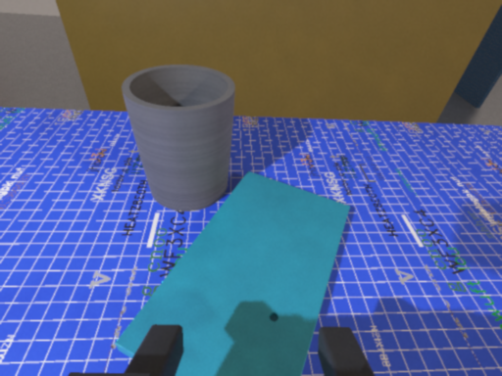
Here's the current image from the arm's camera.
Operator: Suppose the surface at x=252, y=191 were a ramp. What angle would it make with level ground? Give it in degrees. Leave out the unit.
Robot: 0
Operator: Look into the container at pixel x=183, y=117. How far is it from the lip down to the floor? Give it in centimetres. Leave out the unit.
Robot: 9
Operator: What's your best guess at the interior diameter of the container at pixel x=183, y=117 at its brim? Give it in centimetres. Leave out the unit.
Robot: 6
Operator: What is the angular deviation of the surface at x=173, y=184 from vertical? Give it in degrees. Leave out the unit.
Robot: 3
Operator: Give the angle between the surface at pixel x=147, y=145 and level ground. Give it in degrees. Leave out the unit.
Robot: 87
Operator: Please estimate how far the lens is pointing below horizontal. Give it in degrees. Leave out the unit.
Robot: 42
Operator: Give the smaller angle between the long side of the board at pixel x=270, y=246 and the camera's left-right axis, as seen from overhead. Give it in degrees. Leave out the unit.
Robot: 65
